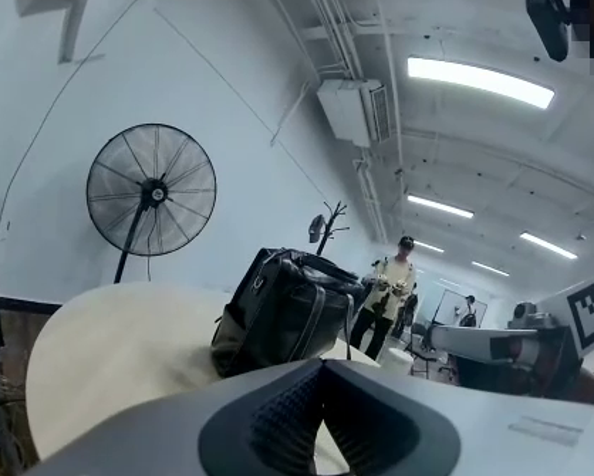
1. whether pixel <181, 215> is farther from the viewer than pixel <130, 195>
yes
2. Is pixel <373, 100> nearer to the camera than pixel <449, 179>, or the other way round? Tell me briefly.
Should be pixel <373, 100>.
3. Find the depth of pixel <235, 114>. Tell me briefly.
Close to 179 cm.
